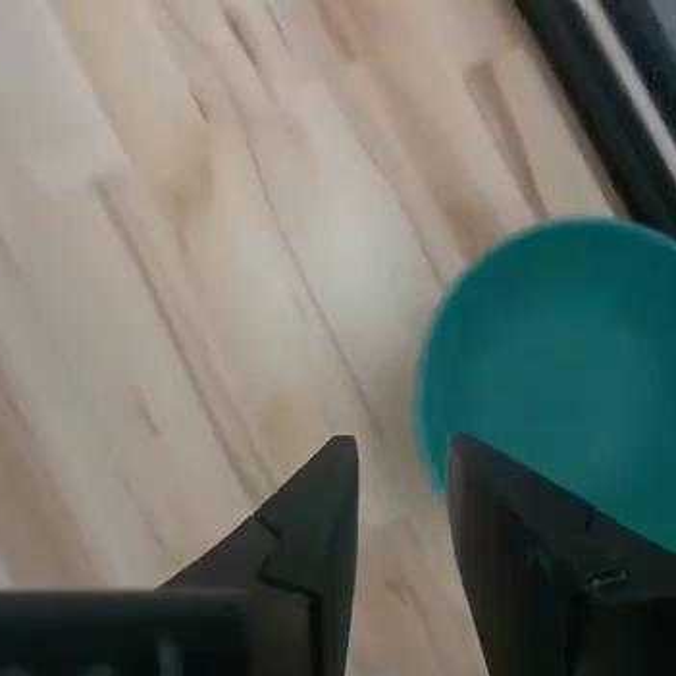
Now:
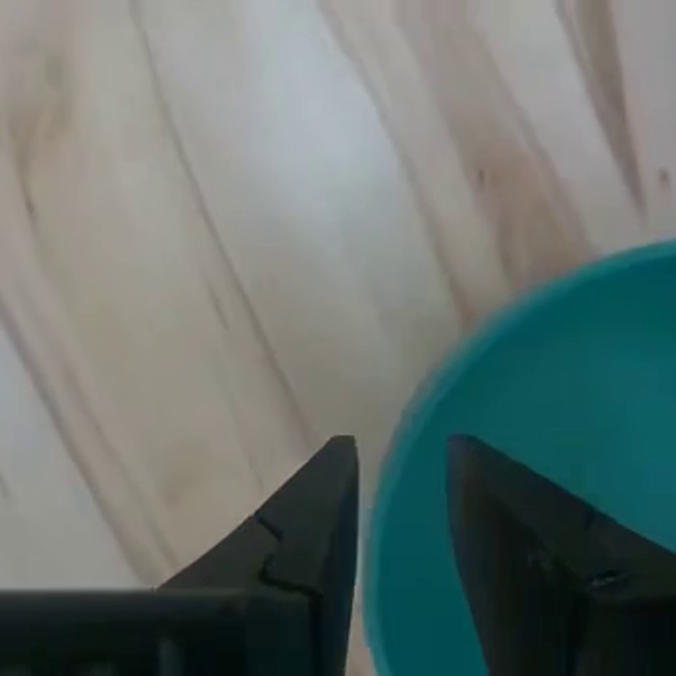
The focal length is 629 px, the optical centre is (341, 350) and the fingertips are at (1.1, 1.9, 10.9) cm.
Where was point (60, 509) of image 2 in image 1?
[190, 441]
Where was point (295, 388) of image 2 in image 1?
[348, 355]
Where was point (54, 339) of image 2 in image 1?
[193, 327]
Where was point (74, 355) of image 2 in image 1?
[205, 336]
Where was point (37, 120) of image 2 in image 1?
[190, 201]
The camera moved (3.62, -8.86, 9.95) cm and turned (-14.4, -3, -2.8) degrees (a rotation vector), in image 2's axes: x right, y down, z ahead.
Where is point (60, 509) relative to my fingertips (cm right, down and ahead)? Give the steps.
In image 1: (190, 441)
Lens distortion: small
Without the rotation = (190, 441) rotated by (14.4, 3, 2.8) degrees = (225, 275)
Disparity in y = 275 - 509 = -234 px
Pixels from centre = 275 - 350 = -75 px
Depth = (focal length * move down - pixels from centre * move ahead) / disparity = (629 * (-8.86) - (-75) * 9.95) / (-234) = (-5572.94 - (-746.25)) / (-234) = -4826.69 / (-234) = 20.6 cm
Right of the camera = (x - centre x) * depth / focal length = (60 - 341) * 20.6 / 629 = -9.2 cm
Down from the camera = (y - centre y) * depth / focal length = (509 - 350) * 20.6 / 629 = 5.2 cm
Offset = (right, down, depth) - fingertips = (-9.2, 5.2, 20.6) - (1.1, 1.9, 10.9) = (-10.3, 3.3, 9.7) cm
Would closing now pinch that exact spot? no
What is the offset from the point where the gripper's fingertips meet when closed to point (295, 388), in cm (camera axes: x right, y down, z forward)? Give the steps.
In image 1: (348, 355)
Lens distortion: small
Without the rotation = (348, 355) rotated by (14.4, 3, 2.8) degrees = (386, 195)
Disparity in y = 195 - 388 = -193 px
Pixels from centre = 195 - 350 = -155 px
Depth = (focal length * move down - pixels from centre * move ahead) / disparity = (629 * (-8.86) - (-155) * 9.95) / (-193) = (-5572.94 - (-1542.25)) / (-193) = -4030.69 / (-193) = 20.9 cm
Right of the camera = (x - centre x) * depth / focal length = (295 - 341) * 20.9 / 629 = -1.5 cm
Down from the camera = (y - centre y) * depth / focal length = (388 - 350) * 20.9 / 629 = 1.3 cm
Offset = (right, down, depth) - fingertips = (-1.5, 1.3, 20.9) - (1.1, 1.9, 10.9) = (-2.6, -0.6, 10.0) cm
Would closing now pinch that exact spot? no
